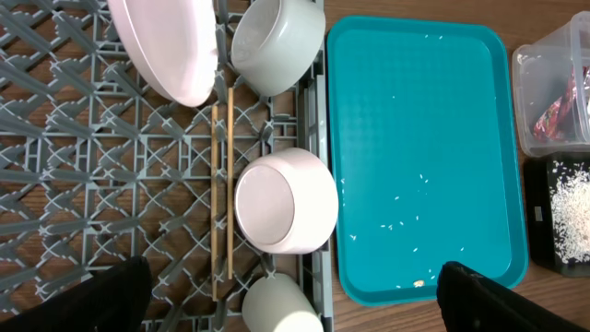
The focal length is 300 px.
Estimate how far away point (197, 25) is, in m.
0.352
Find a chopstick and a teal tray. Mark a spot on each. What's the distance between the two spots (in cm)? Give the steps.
Chopstick: at (230, 91), depth ≈ 38.9 cm
Teal tray: at (422, 141), depth ≈ 45.1 cm
Difference across the image ≈ 28.2 cm
Depth difference = 45.1 - 38.9 = 6.2 cm
Distance = √(difference across the image² + depth difference²) = √(28.2² + 6.2²) = 28.9 cm
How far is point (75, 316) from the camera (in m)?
0.063
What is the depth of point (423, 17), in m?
0.478
